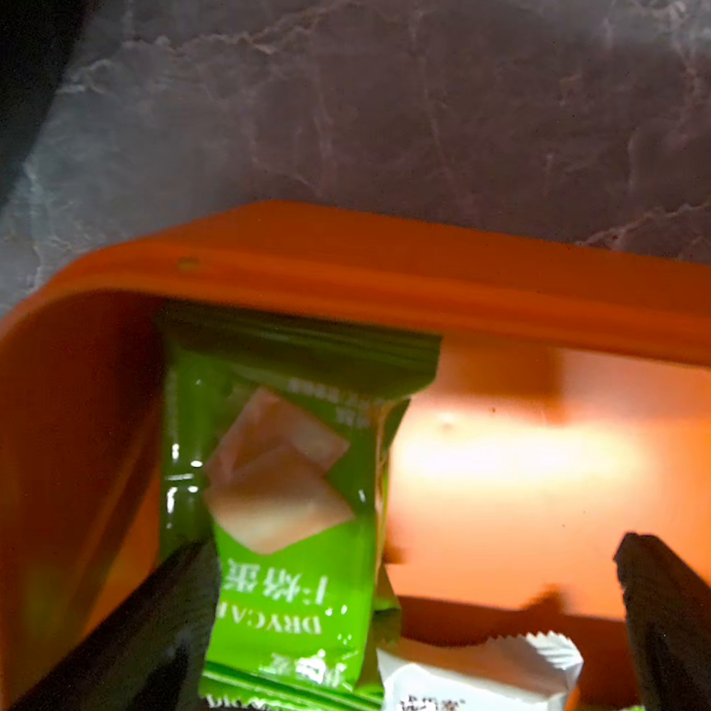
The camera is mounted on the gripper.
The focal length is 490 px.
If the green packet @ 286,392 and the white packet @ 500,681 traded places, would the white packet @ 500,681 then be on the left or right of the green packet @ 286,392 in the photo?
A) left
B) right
A) left
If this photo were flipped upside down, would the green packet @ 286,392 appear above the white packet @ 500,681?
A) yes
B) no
B) no
